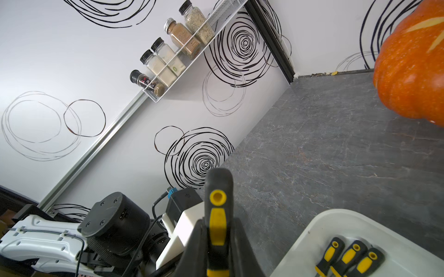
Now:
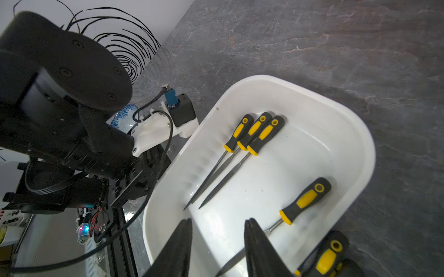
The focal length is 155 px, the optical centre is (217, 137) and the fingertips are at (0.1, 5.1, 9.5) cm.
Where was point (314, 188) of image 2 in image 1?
out of view
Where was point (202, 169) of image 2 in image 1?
out of view
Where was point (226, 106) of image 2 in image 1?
[316, 229]
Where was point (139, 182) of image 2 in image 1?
out of view
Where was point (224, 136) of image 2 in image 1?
[314, 256]
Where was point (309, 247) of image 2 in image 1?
out of view
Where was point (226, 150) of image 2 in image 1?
[318, 273]
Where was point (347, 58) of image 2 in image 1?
[440, 197]
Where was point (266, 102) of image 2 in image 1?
[357, 231]
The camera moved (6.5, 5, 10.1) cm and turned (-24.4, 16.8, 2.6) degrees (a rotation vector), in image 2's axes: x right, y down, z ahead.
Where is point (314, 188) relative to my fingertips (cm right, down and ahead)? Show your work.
Same point in image 1: out of view, so can't triangulate
Depth by eye ~ 16.4 cm
Right of the camera ~ 10.2 cm
Down from the camera ~ 5.1 cm
From the fingertips = (right, down, depth) - fingertips = (10.2, 5.1, 16.4) - (0.1, 5.1, 9.5) = (10.1, 0.0, 6.9) cm
If I closed now, would that point be between the fingertips? no
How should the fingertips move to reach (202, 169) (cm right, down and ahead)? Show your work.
Same point in image 1: out of view, so can't triangulate
Depth by eye ~ 23.9 cm
Right of the camera ~ -2.3 cm
Down from the camera ~ 4.5 cm
From the fingertips = (right, down, depth) - fingertips = (-2.3, 4.5, 23.9) - (0.1, 5.1, 9.5) = (-2.4, -0.6, 14.4) cm
If I closed now, would that point be between the fingertips? no
